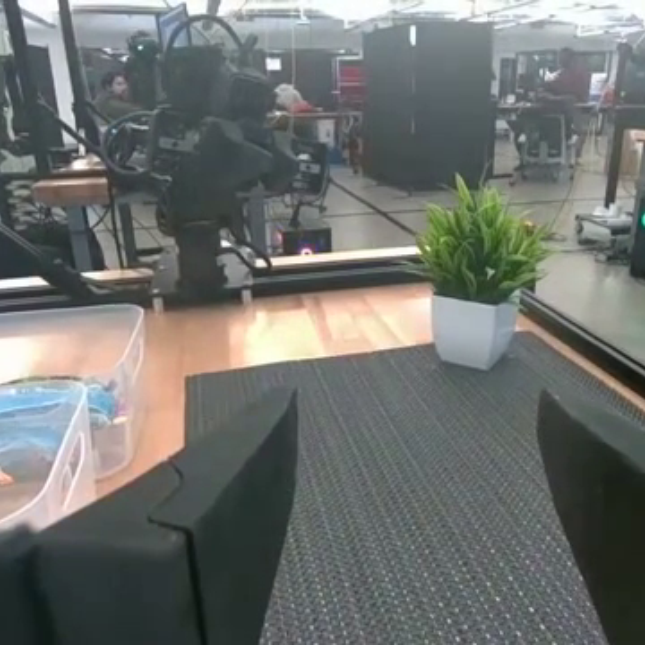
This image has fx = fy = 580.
From the lens, the potted plant is about 50.6 centimeters away.
Horizontally, the potted plant is offset from the gripper to the right.
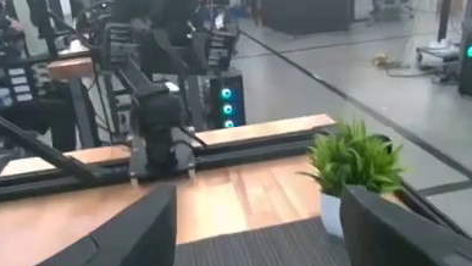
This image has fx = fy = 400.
From the lens, the potted plant is about 48.6 centimeters away.
Horizontally, the potted plant is offset from the gripper to the right.
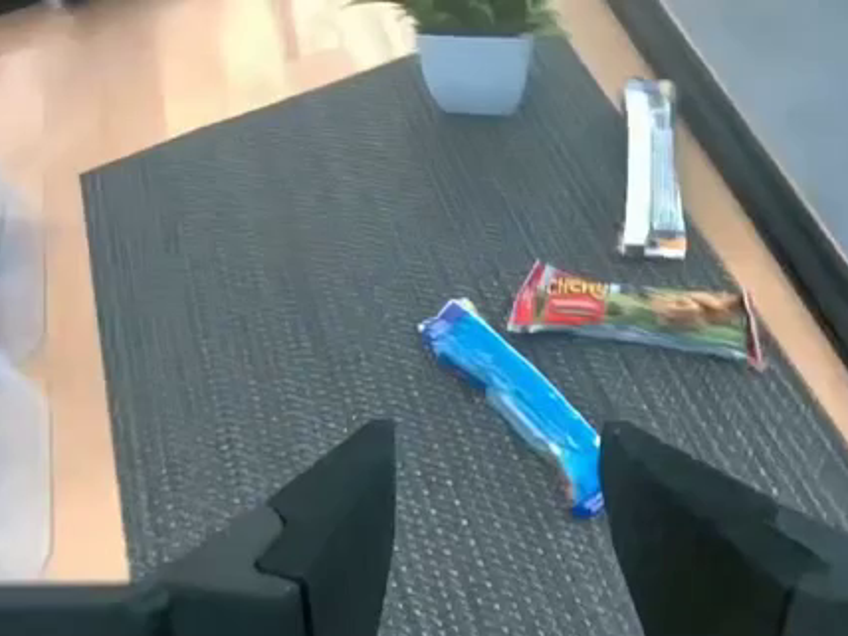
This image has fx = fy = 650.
From the lens, the potted plant is about 37.5 centimeters away.
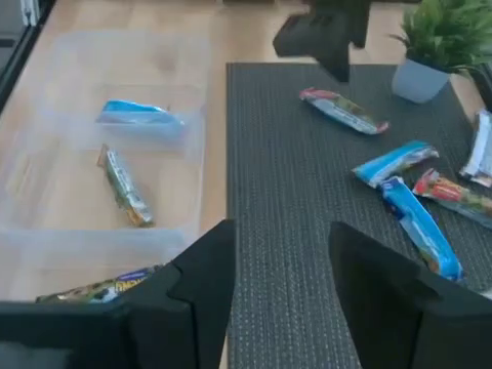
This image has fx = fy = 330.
From the lens, the wrapper at <481, 209> is about 39.0 centimeters away.
